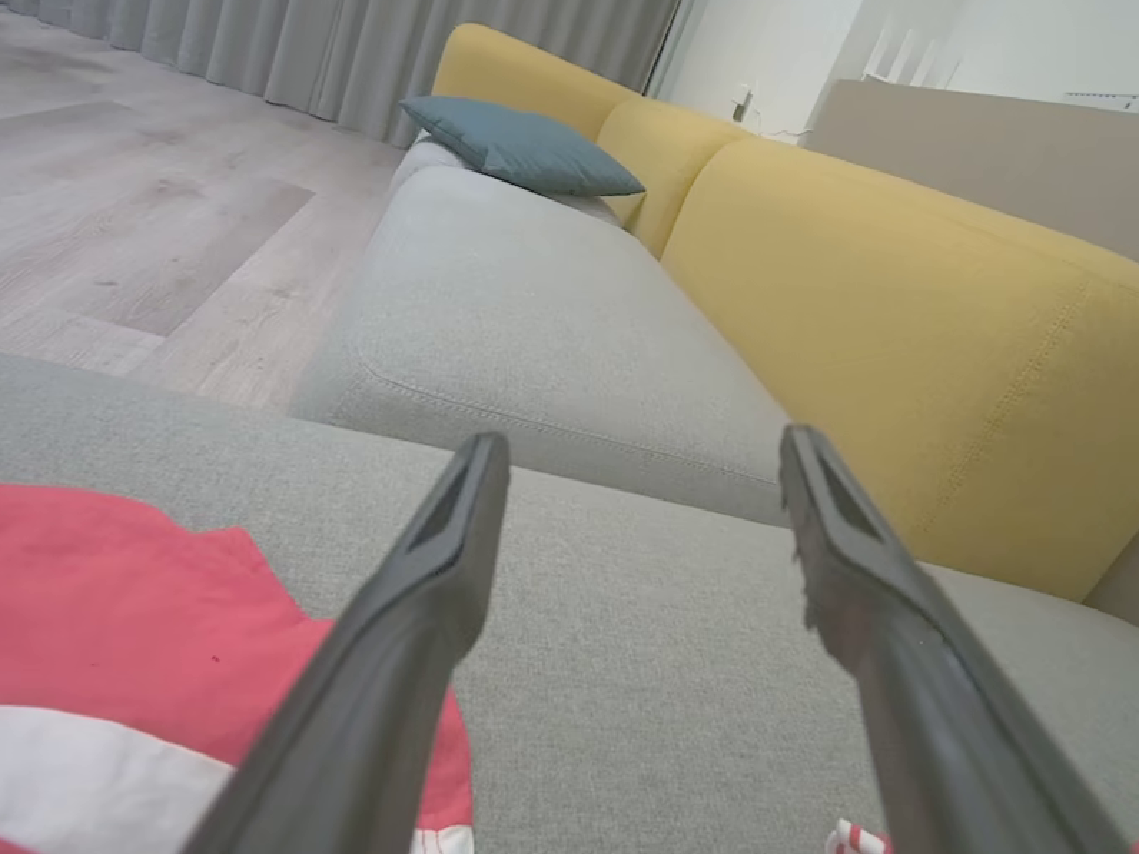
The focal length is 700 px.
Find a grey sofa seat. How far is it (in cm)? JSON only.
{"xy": [521, 332], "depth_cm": 72.4}
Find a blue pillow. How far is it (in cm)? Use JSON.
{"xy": [508, 142], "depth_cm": 163.2}
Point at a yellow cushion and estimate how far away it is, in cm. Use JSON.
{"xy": [999, 364], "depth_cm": 69.4}
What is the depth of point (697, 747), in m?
0.298
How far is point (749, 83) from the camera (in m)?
2.344
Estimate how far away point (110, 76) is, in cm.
251.3
